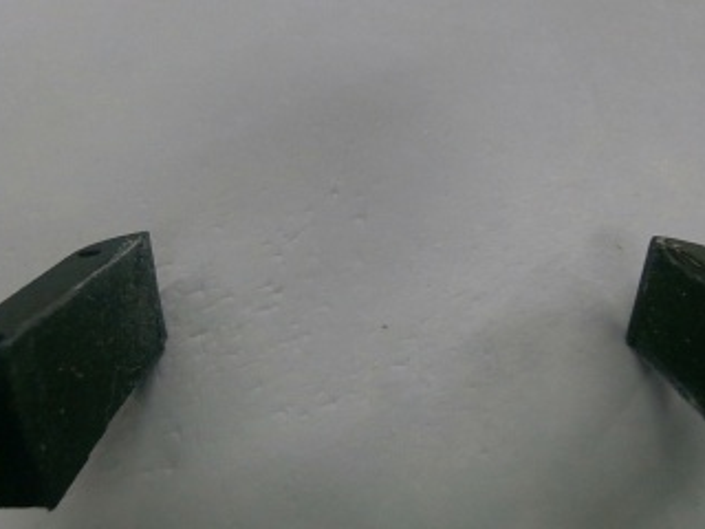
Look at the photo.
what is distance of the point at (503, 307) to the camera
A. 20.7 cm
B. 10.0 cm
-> B.
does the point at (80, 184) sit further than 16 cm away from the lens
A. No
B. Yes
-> A.
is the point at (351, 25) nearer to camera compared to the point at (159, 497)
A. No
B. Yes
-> A.
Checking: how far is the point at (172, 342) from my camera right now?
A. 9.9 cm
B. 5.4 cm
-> A.
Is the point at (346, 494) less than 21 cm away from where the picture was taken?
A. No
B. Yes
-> B.
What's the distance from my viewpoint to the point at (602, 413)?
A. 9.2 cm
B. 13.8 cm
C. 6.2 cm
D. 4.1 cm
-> A.
